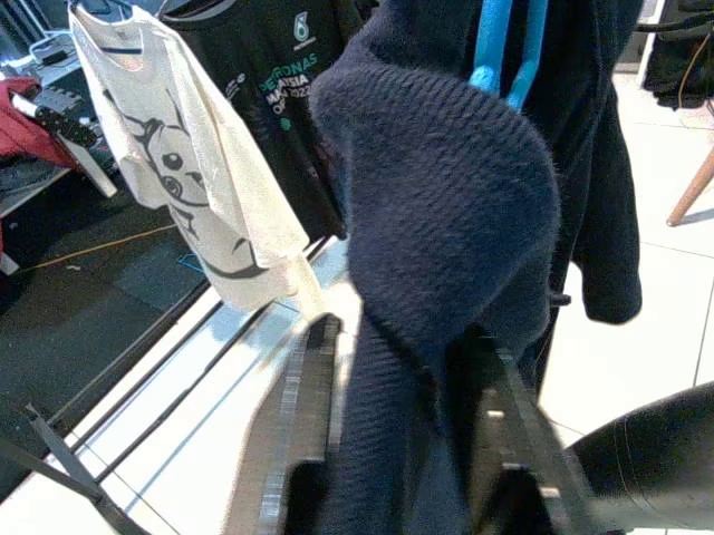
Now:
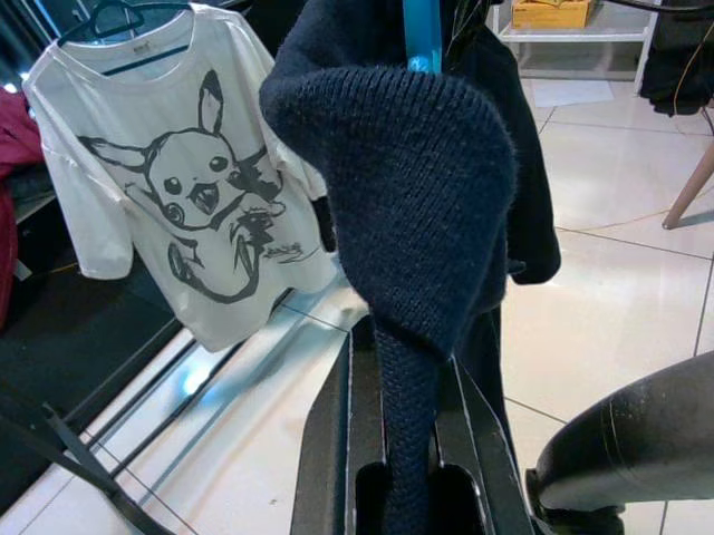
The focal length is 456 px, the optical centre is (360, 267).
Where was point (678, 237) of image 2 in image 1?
[682, 235]
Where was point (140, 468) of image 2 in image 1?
[128, 471]
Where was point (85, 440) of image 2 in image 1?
[71, 443]
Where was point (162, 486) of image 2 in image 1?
[150, 489]
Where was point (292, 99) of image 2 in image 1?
moved
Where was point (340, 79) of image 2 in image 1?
moved
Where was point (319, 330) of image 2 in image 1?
hidden
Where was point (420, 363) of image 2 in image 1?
on the gripper
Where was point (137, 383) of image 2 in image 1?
[126, 383]
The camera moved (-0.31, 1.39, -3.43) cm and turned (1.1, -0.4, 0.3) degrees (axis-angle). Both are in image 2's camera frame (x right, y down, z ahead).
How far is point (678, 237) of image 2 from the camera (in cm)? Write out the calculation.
Match in image 1: (682, 235)
Lens distortion: small
With the camera's turn undone = (682, 235) rotated by (-1.1, 0.4, -0.3) degrees = (686, 242)
Shift in x = 686 − 678 = 8 px, too small to triangulate
Estimated depth ≈ 116.1 cm
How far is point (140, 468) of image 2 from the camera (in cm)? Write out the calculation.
Match in image 1: (128, 471)
Lens distortion: small
With the camera's turn undone = (128, 471) rotated by (-1.1, 0.4, -0.3) degrees = (131, 482)
Shift in y = 482 − 468 = 14 px
Pixels from centre = 482 − 267 = 215 px
Depth = (focal length × move down − pixels from centre × move ahead) ÷ shift = (456 × 1.39 − 215 × (-3.43)) ÷ 14 = (633.84 − (-737.45)) ÷ 14 = 1371.29 ÷ 14 = 97.9 cm
